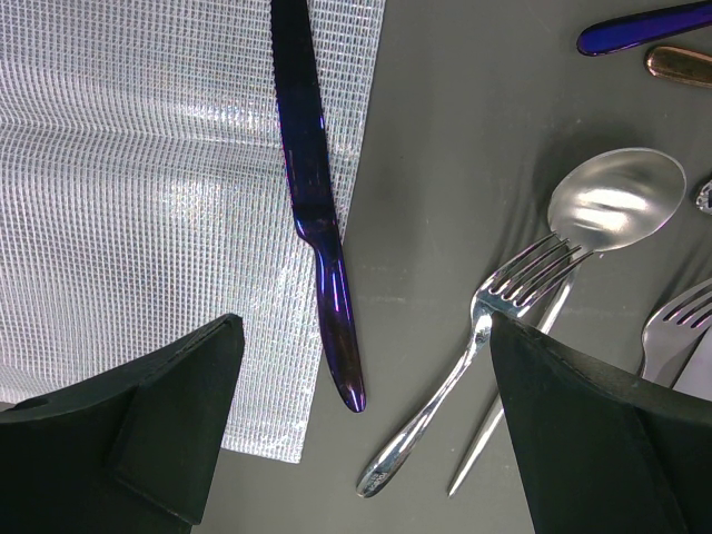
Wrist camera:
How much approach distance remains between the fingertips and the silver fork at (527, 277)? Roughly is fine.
about 0.05 m
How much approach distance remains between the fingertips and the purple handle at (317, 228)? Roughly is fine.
about 0.06 m
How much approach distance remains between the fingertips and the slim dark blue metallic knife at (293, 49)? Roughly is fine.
about 0.09 m
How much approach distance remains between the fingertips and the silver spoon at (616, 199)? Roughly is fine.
about 0.05 m
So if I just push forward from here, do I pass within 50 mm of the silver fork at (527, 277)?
no
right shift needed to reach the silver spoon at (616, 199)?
yes
